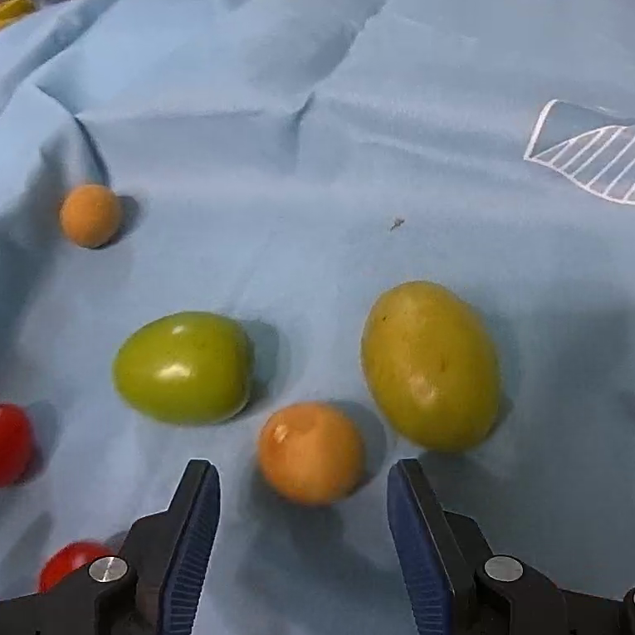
Query: How wide must the gripper open to fit around the green fruit at (427, 350)? (Unit: meters) No need to be exact.
Result: 0.03
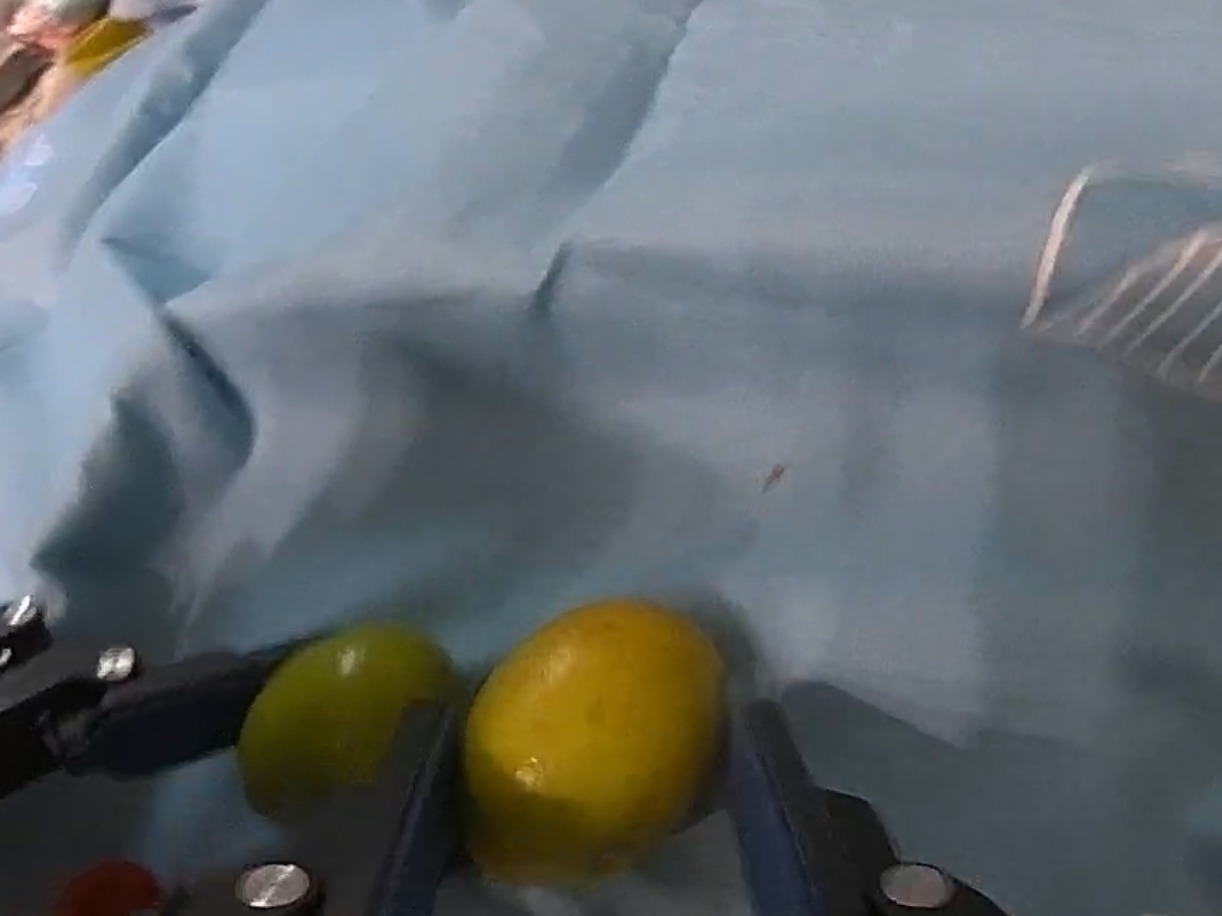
Query: How wide must the gripper open to fit around the yellow fruit at (589, 739)? (Unit: meters) No need to be exact.
Result: 0.03
